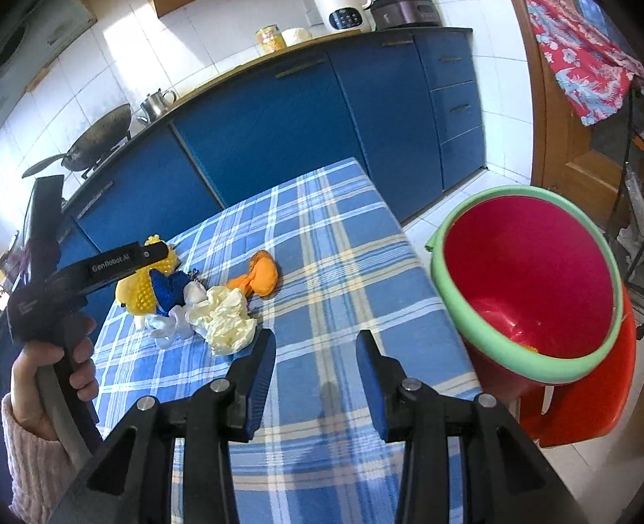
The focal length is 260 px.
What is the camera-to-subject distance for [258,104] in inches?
22.21

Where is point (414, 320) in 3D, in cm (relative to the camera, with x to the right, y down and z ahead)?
(7.0, 4.3, 18.1)

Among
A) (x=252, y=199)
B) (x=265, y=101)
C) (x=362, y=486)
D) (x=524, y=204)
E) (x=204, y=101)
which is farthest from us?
(x=265, y=101)

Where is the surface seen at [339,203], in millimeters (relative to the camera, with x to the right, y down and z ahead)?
(23, -77, 330)

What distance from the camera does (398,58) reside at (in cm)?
64.0

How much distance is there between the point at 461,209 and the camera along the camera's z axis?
269mm

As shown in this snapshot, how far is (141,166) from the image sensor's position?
49.9 cm

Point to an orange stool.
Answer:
(586, 395)

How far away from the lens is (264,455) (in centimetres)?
14.1

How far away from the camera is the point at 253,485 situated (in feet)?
0.407

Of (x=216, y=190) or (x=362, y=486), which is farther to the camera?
(x=216, y=190)

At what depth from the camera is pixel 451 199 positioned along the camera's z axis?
3.529 ft

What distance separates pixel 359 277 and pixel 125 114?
0.908 meters

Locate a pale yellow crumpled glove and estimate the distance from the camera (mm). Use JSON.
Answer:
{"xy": [229, 318], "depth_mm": 202}

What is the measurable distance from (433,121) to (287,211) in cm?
84.1

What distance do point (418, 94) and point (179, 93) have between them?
0.959 meters

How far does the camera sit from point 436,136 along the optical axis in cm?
88.3

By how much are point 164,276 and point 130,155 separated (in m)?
0.490

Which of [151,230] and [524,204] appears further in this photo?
[151,230]
